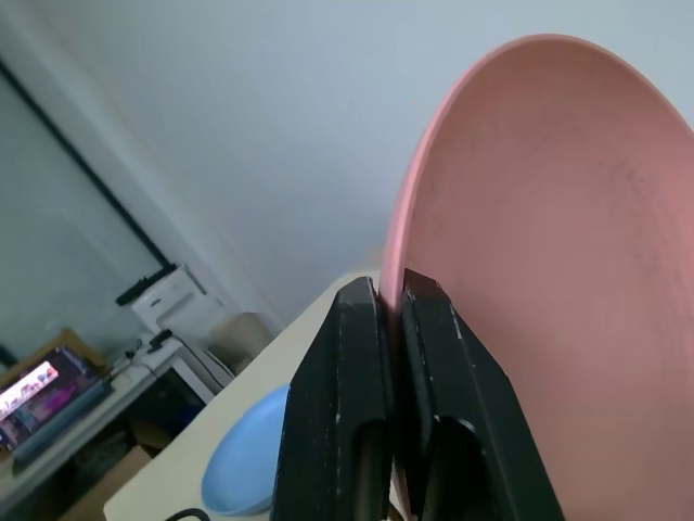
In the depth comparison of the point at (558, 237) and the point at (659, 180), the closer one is the point at (558, 237).
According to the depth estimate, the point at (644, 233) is 17.3 centimeters from the camera.
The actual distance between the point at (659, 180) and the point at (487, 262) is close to 10.6 centimeters.
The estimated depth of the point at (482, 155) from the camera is 12.6 centimeters.
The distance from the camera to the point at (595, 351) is 14.7 centimeters.
